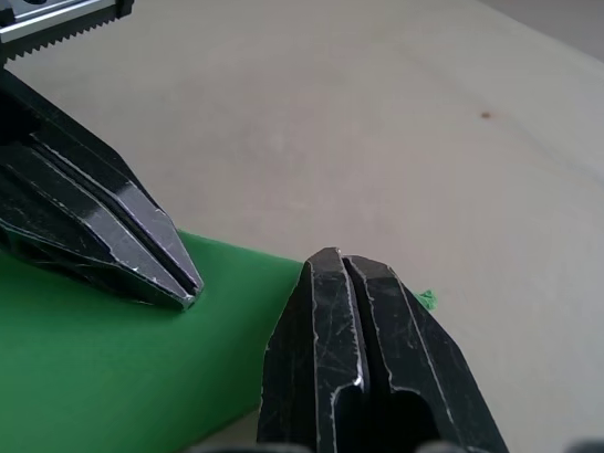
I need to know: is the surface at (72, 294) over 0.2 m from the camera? No
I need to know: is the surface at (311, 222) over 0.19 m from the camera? No
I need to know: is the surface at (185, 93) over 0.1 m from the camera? Yes
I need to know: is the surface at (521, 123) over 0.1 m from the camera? Yes
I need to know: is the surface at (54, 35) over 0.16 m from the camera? No
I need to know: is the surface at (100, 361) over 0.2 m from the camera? No
